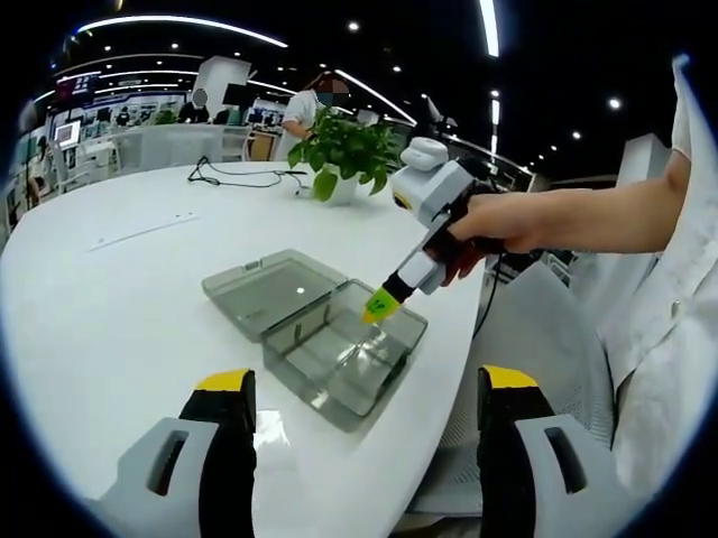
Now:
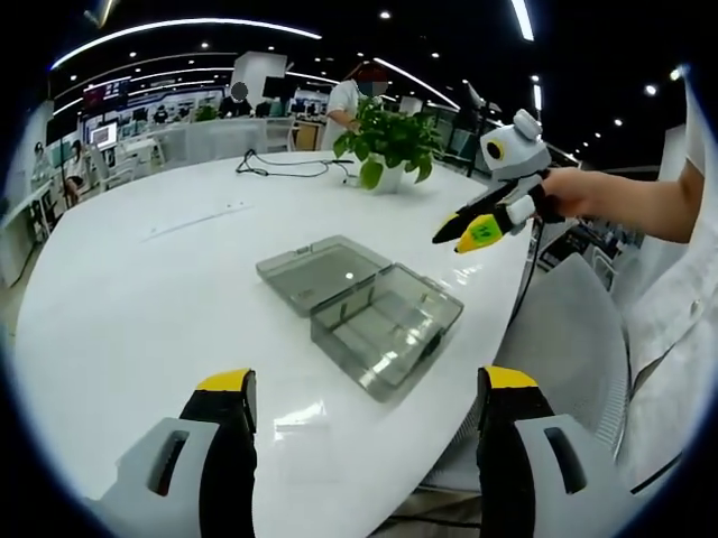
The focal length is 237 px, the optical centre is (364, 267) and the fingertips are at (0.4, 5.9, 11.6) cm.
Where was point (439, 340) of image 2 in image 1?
[405, 361]
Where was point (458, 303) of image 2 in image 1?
[421, 320]
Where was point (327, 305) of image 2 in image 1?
[279, 327]
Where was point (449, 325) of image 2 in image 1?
[414, 345]
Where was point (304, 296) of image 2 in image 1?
[255, 318]
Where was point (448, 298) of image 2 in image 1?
[410, 315]
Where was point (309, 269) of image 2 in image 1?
[259, 287]
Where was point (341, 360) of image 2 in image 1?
[299, 389]
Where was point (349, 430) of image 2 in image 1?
[318, 464]
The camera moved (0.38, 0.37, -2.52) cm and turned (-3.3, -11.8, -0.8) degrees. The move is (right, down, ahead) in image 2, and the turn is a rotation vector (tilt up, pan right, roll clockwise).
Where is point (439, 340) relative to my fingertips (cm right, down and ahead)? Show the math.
In image 1: (405, 361)
Lens distortion: too large to triangulate
Estimated depth ≈ 24.0 cm
Right of the camera ≈ 8.1 cm
Down from the camera ≈ 7.9 cm
From the fingertips = (right, down, depth) − fingertips = (8.1, 7.9, 24.0) − (0.4, 5.9, 11.6) = (7.7, 2.0, 12.4) cm
Between the fingers? no
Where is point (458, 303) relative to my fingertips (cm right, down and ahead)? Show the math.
In image 1: (421, 320)
Lens distortion: too large to triangulate
Estimated depth ≈ 28.5 cm
Right of the camera ≈ 12.1 cm
Down from the camera ≈ 4.5 cm
From the fingertips = (right, down, depth) − fingertips = (12.1, 4.5, 28.5) − (0.4, 5.9, 11.6) = (11.7, -1.4, 16.9) cm
Between the fingers? no
